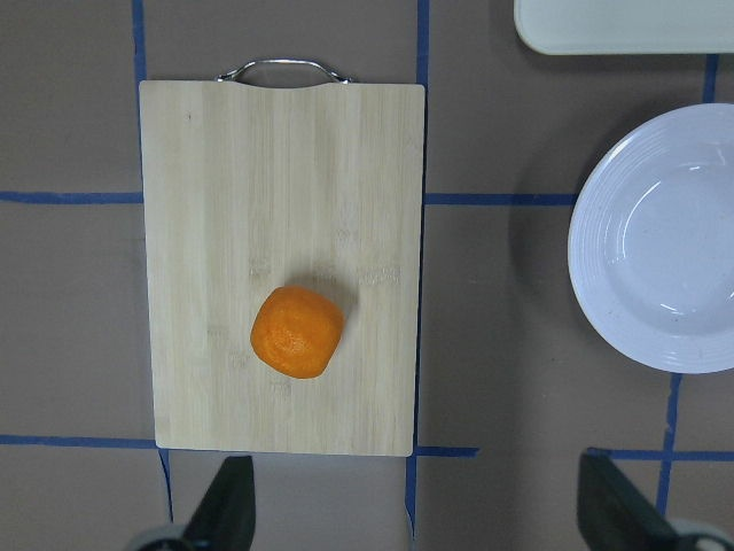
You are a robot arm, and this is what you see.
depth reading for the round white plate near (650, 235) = 18.1 inches.
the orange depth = 16.2 inches.
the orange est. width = 2.7 inches.
